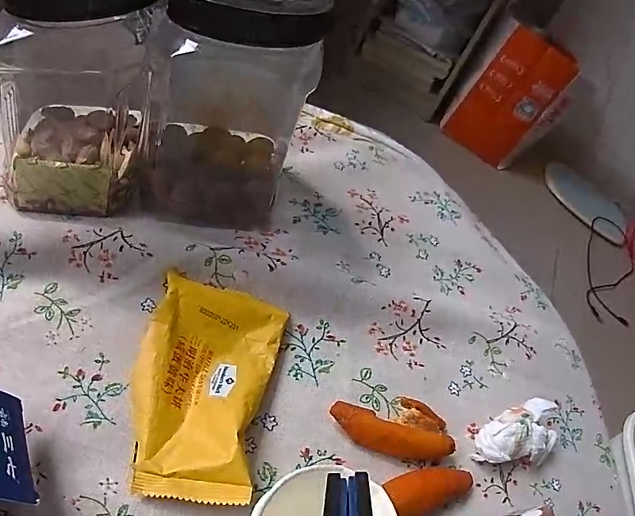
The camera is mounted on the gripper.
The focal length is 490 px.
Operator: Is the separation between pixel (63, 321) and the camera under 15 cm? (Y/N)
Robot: N
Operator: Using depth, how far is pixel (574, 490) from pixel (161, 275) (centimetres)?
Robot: 30.8 cm
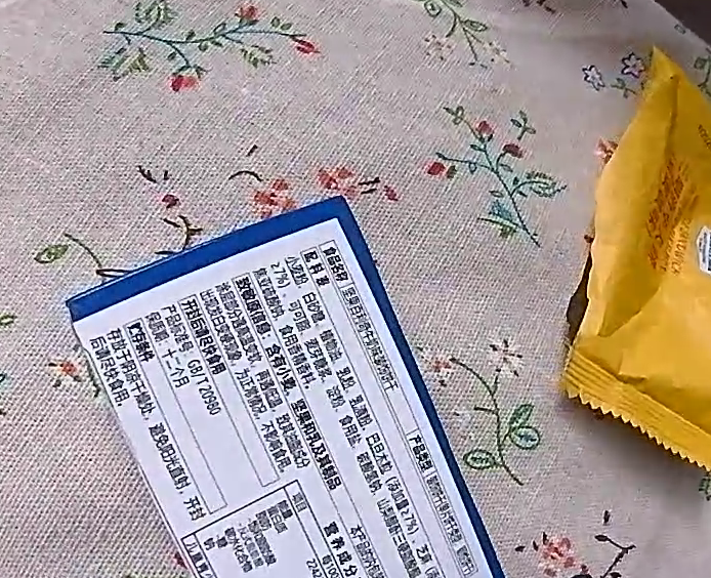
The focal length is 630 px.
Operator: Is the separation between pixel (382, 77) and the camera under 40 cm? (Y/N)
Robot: Y
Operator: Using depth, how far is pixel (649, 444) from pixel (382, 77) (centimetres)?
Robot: 12.2 cm
